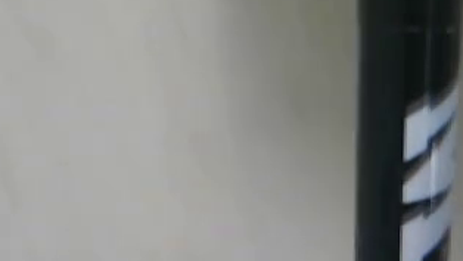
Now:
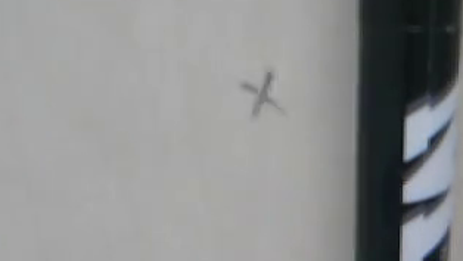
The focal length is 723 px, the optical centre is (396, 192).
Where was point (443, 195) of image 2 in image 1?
moved
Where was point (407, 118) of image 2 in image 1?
moved
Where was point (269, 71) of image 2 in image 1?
out of view
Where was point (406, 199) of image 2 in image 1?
moved
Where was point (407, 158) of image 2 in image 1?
moved
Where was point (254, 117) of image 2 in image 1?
out of view
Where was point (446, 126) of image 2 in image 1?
moved
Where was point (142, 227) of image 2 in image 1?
out of view
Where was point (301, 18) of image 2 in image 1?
out of view
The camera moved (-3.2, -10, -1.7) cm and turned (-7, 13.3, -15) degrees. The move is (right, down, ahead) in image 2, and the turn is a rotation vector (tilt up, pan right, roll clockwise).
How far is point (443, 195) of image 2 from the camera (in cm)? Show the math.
Match in image 1: it moved, so can't triangulate
Depth ≈ 10.4 cm
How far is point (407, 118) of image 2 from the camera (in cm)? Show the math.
Match in image 1: it moved, so can't triangulate
Depth ≈ 9.8 cm
